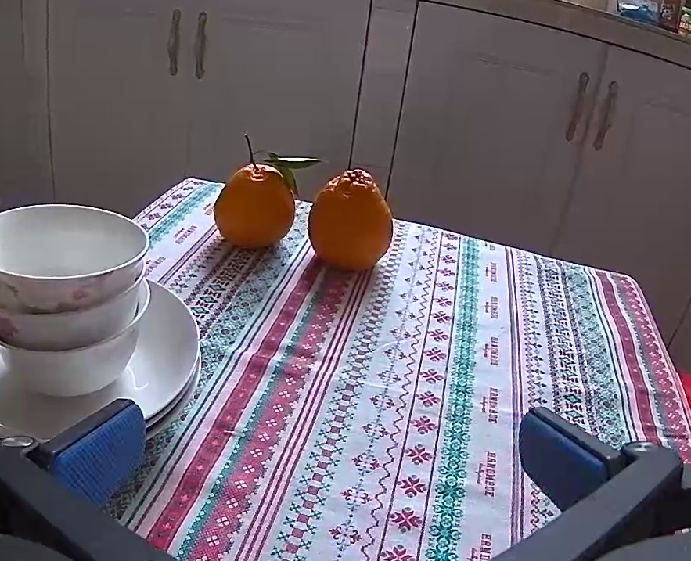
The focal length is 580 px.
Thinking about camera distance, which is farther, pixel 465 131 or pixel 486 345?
pixel 465 131

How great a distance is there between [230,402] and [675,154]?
3.581 ft

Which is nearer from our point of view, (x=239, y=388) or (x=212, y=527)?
(x=212, y=527)

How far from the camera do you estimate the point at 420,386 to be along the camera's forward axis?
435 millimetres

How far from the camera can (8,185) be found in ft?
4.51

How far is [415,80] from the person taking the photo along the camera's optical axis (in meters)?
1.11

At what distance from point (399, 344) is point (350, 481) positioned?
0.15 m

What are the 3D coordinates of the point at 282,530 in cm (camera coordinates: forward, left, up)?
(30.6, 3.5, -14.1)

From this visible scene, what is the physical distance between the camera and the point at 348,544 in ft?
1.00

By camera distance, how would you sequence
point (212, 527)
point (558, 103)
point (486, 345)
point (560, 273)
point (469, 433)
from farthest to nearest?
point (558, 103), point (560, 273), point (486, 345), point (469, 433), point (212, 527)

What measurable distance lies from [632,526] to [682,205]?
127.6 cm

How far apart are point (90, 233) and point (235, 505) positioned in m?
0.19

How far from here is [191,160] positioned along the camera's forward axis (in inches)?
49.90

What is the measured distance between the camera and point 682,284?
1.21 meters

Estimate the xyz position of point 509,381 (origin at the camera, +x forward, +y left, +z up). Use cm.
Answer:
(45.3, -13.3, -8.1)

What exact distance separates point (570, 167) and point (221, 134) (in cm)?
75.0

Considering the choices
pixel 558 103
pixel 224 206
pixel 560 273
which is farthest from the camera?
pixel 558 103

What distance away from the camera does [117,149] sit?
127.9 centimetres

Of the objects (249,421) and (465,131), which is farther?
(465,131)

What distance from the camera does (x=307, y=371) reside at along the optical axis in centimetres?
42.8

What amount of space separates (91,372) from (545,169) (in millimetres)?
1047

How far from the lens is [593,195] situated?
115.6 cm

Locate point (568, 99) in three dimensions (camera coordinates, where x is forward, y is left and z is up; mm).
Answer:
(1069, -448, 360)
